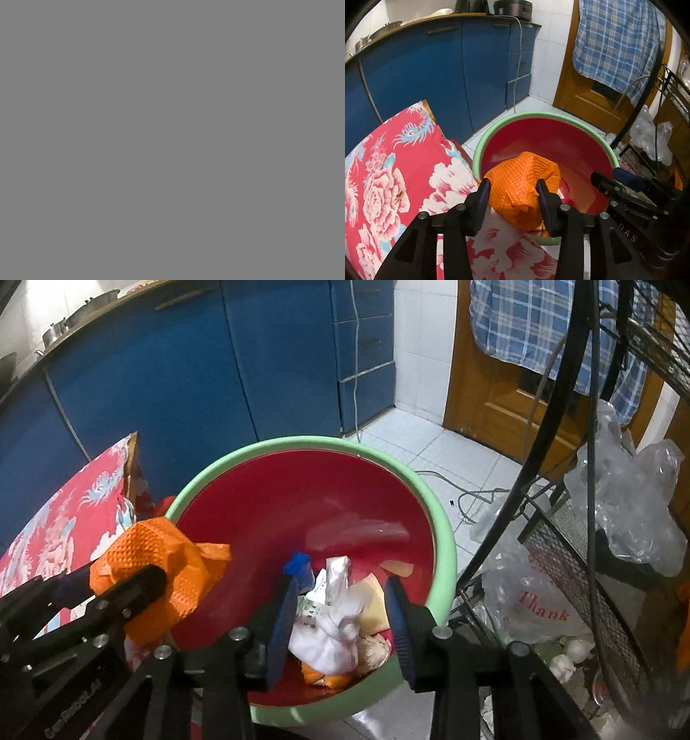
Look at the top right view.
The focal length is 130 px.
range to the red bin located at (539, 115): 26.5 centimeters.
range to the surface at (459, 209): 7.4 centimeters.
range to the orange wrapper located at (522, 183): 11.0 centimeters.
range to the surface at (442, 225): 6.3 centimeters.
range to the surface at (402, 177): 13.0 centimeters.
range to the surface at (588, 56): 71.3 centimeters.
